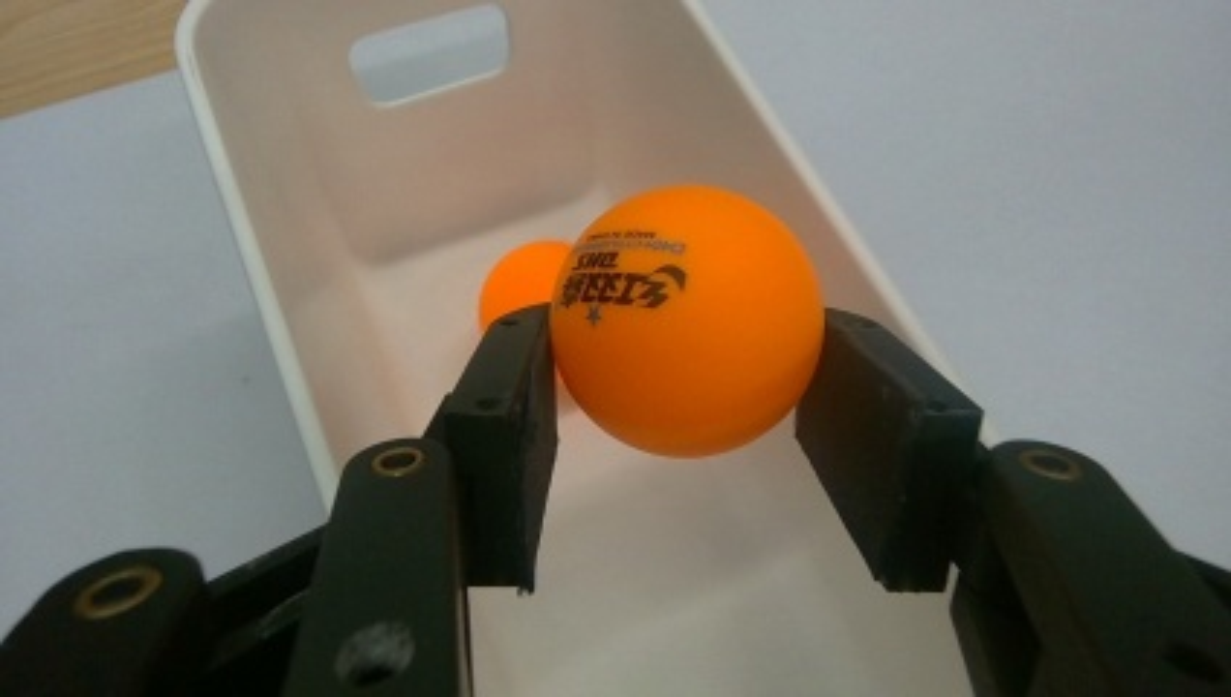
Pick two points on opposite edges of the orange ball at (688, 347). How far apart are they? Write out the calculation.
True span ~ 3.3 cm
Edge pixels: (688, 187), (688, 454)
Apparent span = 454 - 187 = 267 px
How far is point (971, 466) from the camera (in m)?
0.07
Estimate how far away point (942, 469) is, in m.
0.07
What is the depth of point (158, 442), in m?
0.19
